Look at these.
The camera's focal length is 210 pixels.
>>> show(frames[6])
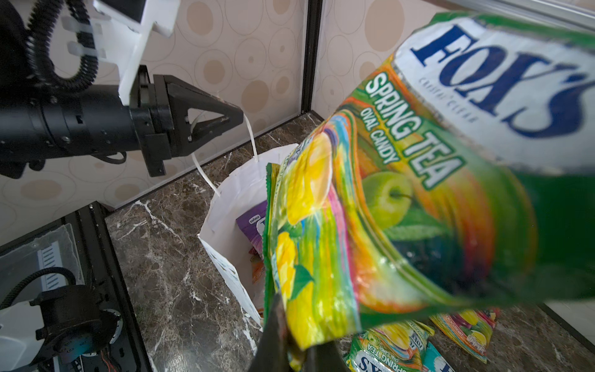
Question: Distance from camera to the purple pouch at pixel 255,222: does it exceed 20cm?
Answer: yes

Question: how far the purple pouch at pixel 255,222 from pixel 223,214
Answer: 8.3cm

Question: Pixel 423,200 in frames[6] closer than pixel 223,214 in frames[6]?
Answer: yes

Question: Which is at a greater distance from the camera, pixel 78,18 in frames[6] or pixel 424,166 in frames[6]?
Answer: pixel 78,18 in frames[6]

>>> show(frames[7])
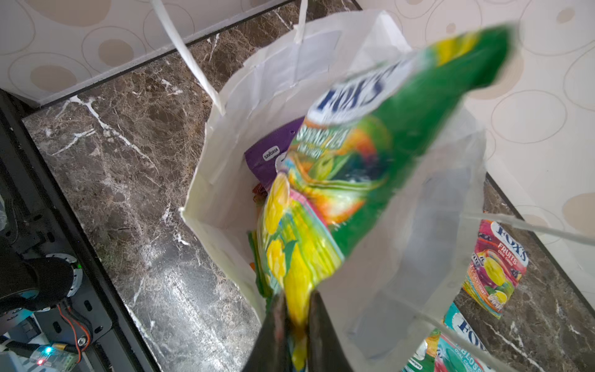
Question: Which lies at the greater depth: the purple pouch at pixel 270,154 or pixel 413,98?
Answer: the purple pouch at pixel 270,154

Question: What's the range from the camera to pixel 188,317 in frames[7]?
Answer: 32.3cm

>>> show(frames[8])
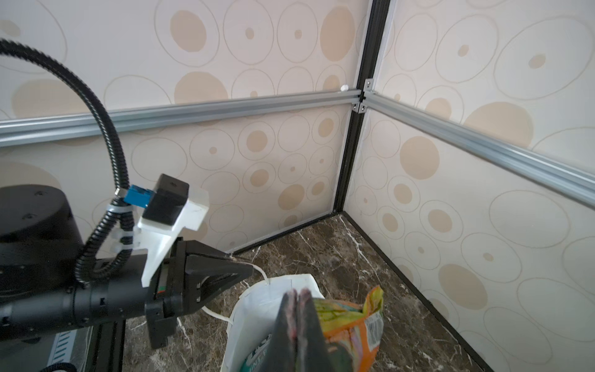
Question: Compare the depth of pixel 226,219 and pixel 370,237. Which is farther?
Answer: pixel 370,237

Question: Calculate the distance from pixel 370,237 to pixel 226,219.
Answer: 50.8cm

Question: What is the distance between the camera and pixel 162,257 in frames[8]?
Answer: 19.0cm

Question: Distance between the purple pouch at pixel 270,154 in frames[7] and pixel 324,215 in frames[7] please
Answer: 16.3cm

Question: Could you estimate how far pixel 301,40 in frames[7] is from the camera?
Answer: 14.7cm

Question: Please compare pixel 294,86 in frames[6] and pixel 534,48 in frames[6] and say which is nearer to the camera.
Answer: pixel 534,48 in frames[6]

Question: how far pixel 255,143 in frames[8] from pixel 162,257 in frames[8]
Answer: 40.2cm

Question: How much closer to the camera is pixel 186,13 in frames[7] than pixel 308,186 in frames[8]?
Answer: 32.1cm

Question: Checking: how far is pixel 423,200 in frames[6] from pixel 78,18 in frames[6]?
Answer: 23.6cm

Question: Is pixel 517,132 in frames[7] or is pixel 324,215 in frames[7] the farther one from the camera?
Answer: pixel 517,132 in frames[7]

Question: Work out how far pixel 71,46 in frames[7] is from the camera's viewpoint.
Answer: 36.0cm

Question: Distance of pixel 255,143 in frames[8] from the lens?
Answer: 55.7cm

